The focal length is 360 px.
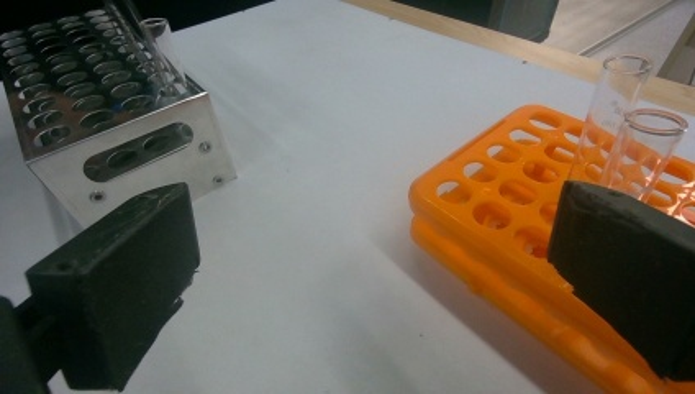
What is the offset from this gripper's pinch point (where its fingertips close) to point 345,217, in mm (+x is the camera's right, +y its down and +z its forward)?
(-10, 7, 128)

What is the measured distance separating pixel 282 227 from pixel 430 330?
0.369ft

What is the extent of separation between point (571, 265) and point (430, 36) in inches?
16.71

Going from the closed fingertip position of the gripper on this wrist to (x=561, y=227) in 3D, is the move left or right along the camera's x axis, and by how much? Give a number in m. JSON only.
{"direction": "right", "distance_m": 0.040}

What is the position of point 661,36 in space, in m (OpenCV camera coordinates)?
(1.707, -0.868, 1.928)

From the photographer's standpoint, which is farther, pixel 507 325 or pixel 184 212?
pixel 507 325

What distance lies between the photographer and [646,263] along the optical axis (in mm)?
64

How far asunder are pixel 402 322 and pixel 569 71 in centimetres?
37.3

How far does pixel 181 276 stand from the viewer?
73 millimetres

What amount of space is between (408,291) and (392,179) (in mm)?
92

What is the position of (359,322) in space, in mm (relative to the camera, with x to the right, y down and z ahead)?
(7, 66, 188)

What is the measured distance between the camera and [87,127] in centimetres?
20.4

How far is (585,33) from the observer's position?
6.569 feet

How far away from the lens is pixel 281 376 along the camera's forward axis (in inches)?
6.72

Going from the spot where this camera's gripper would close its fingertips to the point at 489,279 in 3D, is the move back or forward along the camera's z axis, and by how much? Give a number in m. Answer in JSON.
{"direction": "forward", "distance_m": 0.058}

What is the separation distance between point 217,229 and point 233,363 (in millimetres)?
93

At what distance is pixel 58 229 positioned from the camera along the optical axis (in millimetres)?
248

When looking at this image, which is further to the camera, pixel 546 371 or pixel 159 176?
pixel 159 176

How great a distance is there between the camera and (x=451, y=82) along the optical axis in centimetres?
35.9

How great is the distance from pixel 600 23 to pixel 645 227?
8.854 ft

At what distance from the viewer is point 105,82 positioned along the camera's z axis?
0.779ft

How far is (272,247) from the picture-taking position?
226 mm

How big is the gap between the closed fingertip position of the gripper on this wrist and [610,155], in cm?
8.2

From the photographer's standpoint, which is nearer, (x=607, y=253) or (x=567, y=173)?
(x=607, y=253)

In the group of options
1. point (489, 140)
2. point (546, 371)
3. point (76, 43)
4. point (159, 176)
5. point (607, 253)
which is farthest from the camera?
point (76, 43)

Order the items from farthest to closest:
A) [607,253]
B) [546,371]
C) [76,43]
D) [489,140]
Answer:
1. [76,43]
2. [489,140]
3. [546,371]
4. [607,253]

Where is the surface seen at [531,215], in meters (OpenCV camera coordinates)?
(0.088, 0.009, 0.169)
